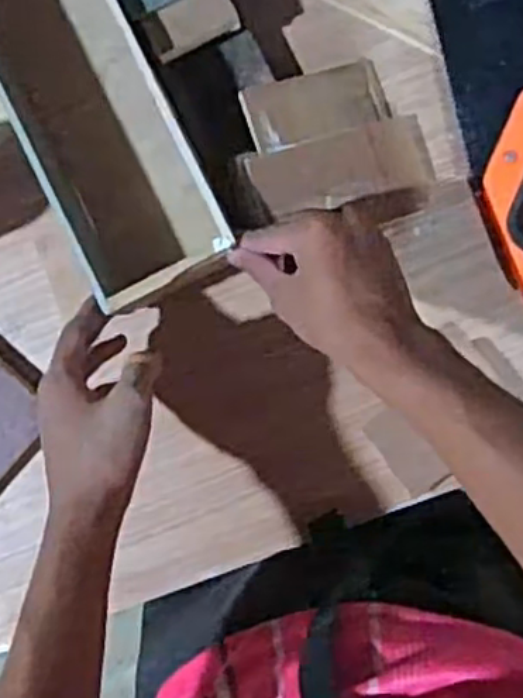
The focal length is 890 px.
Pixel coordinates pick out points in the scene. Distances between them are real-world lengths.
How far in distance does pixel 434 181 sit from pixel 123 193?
22.6 centimetres

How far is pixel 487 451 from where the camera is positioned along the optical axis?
44.9 cm

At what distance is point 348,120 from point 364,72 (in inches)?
1.44

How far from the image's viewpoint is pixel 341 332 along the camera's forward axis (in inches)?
20.04

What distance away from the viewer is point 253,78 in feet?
2.04

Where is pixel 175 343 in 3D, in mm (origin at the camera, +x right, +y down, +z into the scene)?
(-63, -5, 653)

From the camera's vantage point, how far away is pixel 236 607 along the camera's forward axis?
60.6 cm

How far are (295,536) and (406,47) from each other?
1.199ft

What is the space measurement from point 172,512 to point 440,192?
302 millimetres

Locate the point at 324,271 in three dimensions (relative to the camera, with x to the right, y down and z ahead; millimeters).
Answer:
(37, -46, 513)

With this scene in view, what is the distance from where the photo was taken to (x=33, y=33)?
25.28 inches

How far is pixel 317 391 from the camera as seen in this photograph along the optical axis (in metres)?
0.65

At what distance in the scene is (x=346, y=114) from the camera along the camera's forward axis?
2.064 feet

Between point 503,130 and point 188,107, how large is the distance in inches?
8.91

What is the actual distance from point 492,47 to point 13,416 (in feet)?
1.44

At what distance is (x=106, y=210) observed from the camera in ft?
2.10

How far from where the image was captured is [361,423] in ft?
2.10

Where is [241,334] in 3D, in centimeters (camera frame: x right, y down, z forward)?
(-1.4, -1.2, 65.3)
